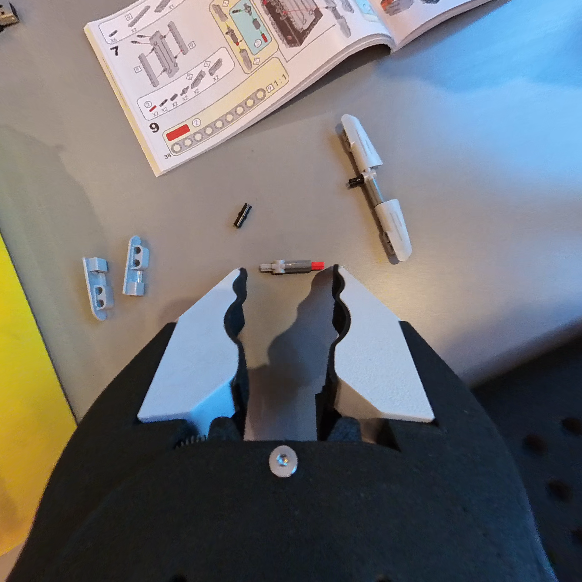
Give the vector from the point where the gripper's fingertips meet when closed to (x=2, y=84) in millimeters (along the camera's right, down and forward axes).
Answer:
(-206, -133, 22)

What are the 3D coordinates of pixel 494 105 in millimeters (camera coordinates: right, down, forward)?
(133, -122, 160)

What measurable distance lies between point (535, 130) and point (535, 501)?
0.21 metres

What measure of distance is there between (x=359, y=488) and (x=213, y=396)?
4.1 centimetres

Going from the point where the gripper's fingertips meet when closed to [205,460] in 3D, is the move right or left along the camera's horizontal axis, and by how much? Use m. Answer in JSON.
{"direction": "left", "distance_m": 0.017}

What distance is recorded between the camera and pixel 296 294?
0.15 m

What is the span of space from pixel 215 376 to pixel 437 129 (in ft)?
0.65

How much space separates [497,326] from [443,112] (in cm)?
14.2

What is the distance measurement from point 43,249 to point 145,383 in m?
0.16

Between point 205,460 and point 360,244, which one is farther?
point 360,244

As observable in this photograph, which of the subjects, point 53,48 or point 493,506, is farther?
point 53,48

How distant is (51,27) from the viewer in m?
0.18

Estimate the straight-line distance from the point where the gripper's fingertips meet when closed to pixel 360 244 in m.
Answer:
0.05

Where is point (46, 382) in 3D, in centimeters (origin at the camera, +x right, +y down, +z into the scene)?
(-14.5, 5.4, 14.5)

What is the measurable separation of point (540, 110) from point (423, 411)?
218mm

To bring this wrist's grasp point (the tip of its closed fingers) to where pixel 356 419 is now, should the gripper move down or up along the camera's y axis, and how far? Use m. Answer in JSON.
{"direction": "down", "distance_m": 0.049}

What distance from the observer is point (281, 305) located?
155 mm

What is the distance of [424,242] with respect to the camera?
0.507 ft

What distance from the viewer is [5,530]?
0.10 m

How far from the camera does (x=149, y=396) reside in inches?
2.63

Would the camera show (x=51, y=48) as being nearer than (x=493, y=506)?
No

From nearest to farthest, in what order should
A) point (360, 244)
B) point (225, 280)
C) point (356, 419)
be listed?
point (356, 419) → point (225, 280) → point (360, 244)

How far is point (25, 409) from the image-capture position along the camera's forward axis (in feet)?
0.42

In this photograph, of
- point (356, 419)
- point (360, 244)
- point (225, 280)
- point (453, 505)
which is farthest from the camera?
point (360, 244)

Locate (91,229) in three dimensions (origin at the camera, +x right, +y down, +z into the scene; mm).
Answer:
(-134, -41, 163)

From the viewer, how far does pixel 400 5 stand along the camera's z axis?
160 millimetres

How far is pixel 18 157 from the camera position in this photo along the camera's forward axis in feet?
0.56
